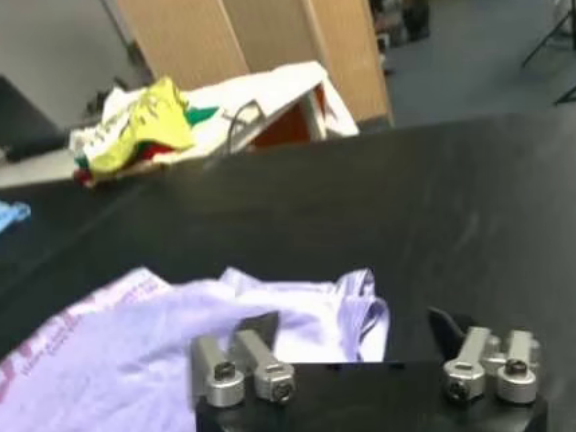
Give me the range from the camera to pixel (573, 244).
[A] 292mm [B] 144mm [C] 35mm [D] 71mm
A
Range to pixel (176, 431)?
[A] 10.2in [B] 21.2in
A
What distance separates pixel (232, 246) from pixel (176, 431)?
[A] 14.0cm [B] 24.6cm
B
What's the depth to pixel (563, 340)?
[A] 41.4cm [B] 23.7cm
B
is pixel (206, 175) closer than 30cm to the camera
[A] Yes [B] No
B
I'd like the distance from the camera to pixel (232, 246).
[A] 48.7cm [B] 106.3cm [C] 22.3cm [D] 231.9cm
A
